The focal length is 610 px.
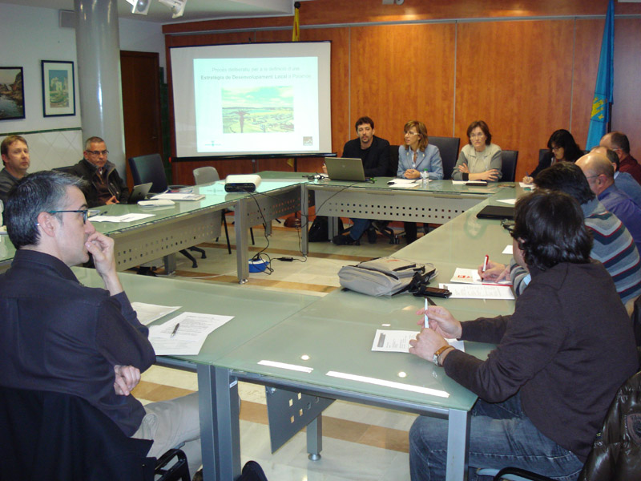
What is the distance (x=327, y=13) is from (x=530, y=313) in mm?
6350

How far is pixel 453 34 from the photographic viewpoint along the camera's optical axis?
22.3ft

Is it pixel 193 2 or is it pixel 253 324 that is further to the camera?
pixel 193 2

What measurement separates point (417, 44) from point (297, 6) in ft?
4.83

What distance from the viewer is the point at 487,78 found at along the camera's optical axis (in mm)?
6785

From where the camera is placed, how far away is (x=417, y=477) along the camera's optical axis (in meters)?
1.84

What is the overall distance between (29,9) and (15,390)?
603 centimetres

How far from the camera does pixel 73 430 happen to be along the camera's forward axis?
4.79 feet

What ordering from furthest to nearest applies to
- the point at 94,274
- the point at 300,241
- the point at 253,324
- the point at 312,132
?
the point at 312,132, the point at 300,241, the point at 94,274, the point at 253,324

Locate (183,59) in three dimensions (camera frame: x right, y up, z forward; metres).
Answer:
(-1.65, 2.19, 7.44)

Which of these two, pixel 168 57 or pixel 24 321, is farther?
pixel 168 57

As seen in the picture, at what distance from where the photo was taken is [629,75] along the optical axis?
20.8ft

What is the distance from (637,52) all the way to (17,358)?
6565 mm

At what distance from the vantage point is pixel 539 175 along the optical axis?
110 inches

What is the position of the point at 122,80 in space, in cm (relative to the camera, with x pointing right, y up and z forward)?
(-248, 201, 773)

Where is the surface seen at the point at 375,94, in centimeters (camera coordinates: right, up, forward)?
(65, 173, 727)

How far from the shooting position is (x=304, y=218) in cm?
608

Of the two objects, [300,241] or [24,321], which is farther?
[300,241]

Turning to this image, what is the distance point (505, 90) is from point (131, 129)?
467cm

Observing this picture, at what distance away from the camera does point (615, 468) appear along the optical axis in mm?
1295

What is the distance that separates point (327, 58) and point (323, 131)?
834 millimetres

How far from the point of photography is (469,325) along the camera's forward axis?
1973 millimetres

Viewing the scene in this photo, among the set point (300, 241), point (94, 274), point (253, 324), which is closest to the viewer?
point (253, 324)
